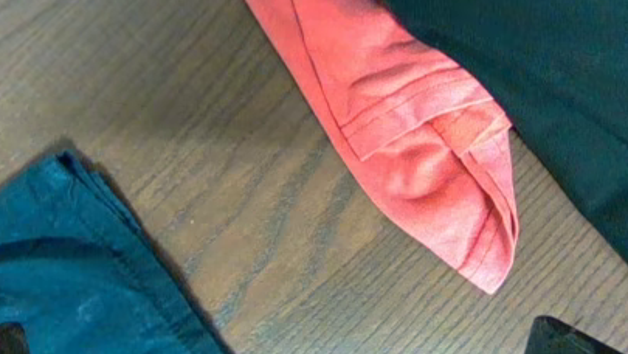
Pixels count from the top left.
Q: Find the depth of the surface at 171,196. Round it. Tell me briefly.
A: The surface at 171,196 sits 23 cm from the camera.
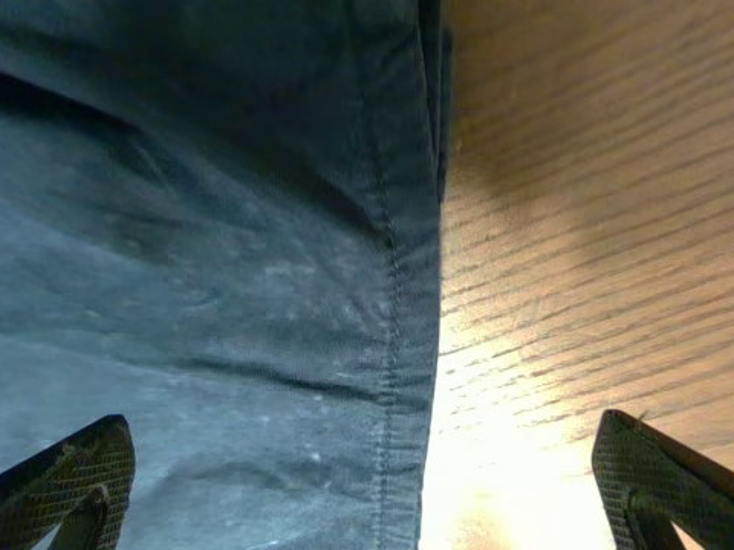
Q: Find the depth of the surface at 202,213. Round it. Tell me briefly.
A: The surface at 202,213 sits 12 cm from the camera.
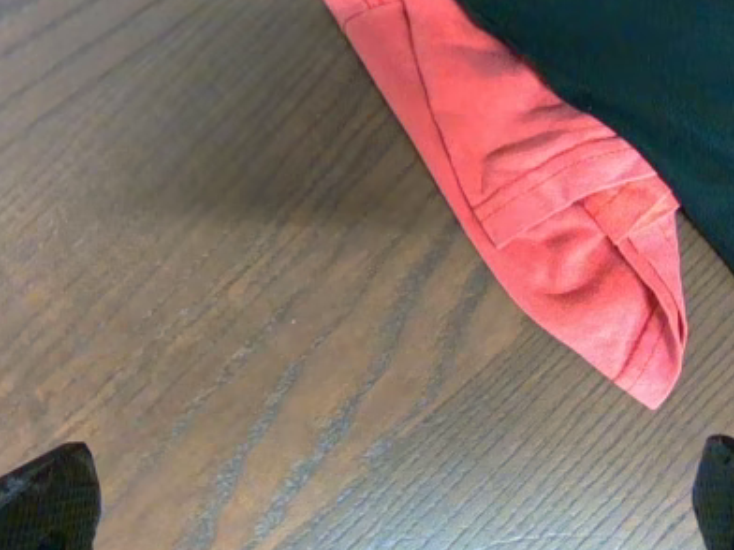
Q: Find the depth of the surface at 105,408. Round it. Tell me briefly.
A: The surface at 105,408 sits 24 cm from the camera.
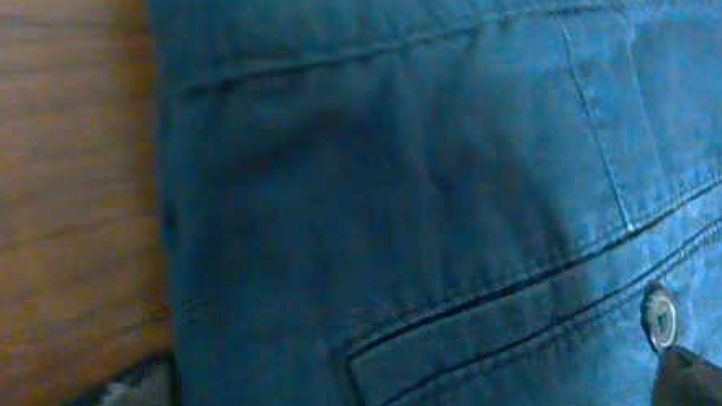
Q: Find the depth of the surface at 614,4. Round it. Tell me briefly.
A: The surface at 614,4 sits 13 cm from the camera.
